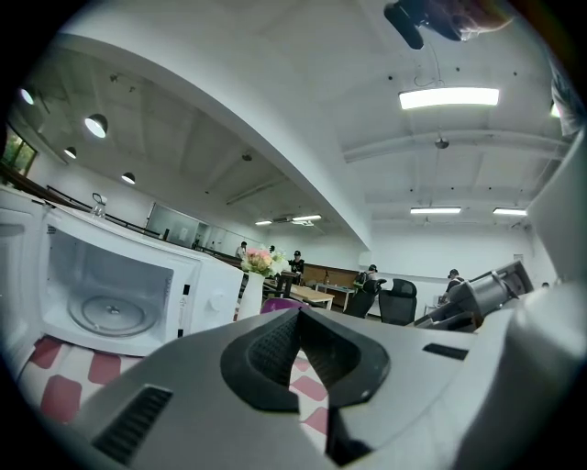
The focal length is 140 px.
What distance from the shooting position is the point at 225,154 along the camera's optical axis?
287.2 cm

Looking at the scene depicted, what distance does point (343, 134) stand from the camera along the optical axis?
2.063m

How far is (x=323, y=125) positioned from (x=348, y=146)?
694 mm

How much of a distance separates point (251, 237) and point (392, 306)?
5.493 meters

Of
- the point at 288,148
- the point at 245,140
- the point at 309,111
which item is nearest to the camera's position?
the point at 245,140

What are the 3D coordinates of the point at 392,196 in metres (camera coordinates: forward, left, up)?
(3.099, -2.529, 1.055)

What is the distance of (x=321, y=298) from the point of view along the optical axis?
5.615ft

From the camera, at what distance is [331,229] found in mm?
5011

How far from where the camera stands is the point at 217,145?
2.598 meters

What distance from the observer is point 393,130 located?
1649 millimetres

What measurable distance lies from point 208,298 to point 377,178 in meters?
3.531

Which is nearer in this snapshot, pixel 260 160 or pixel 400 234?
pixel 260 160

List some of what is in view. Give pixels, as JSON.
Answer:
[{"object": "glass turntable", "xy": [110, 314]}]

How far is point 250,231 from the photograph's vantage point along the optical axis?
5.800 meters

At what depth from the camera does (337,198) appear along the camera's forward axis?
2.271 m

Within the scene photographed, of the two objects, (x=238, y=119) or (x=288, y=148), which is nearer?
(x=238, y=119)

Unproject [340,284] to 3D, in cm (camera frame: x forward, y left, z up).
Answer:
(426.9, -150.0, -152.1)

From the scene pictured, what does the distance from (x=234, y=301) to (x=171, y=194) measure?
5.494 metres
